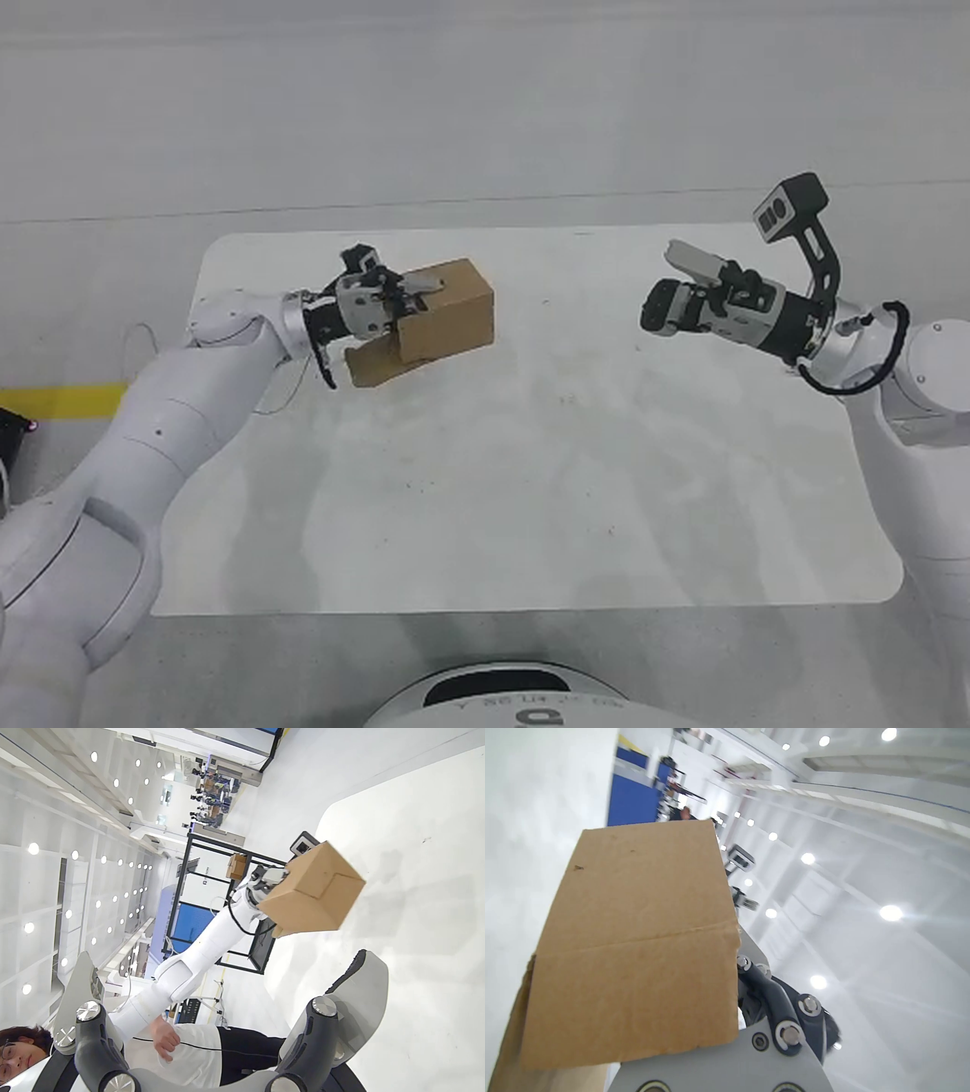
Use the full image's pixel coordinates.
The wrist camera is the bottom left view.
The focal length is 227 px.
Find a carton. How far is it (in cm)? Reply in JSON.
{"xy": [314, 890], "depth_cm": 26.5}
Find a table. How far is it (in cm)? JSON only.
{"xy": [440, 909], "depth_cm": 29.2}
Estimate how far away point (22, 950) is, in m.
3.671
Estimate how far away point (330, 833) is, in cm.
61.6
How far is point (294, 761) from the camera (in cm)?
297.2
